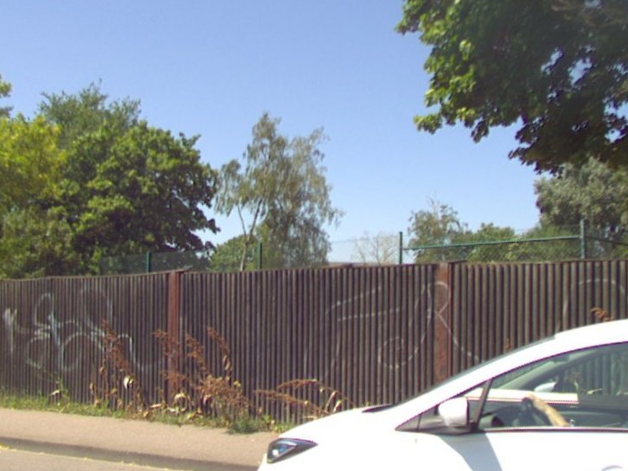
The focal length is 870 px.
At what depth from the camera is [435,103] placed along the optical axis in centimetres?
1656

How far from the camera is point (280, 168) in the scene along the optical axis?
260 feet

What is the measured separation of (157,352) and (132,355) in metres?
0.47

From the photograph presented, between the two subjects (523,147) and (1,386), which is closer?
(1,386)

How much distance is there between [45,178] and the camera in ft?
60.5

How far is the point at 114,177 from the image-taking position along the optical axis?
6483 centimetres

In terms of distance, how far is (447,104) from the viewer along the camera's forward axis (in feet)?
54.6

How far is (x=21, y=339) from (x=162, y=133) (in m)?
54.6

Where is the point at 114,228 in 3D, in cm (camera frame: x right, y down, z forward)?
(-1570, -54, 6684)

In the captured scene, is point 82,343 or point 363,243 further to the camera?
point 363,243

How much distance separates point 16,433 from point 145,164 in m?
58.5

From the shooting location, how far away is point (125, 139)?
221 feet

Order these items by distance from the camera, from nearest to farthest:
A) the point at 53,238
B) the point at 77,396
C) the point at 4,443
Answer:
the point at 4,443 < the point at 77,396 < the point at 53,238

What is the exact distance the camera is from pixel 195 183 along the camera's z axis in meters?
69.1

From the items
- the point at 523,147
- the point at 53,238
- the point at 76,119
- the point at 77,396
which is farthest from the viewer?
the point at 76,119

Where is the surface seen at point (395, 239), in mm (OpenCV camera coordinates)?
(1410, 86, 15871)

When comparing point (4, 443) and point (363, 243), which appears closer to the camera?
point (4, 443)

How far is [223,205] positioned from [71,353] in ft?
219

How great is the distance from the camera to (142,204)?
6766 cm

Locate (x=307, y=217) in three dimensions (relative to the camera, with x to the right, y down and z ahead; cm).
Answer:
(-80, -155, 8053)

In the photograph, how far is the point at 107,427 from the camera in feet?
36.8

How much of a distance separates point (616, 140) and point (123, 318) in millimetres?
10446

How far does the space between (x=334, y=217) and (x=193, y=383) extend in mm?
69628
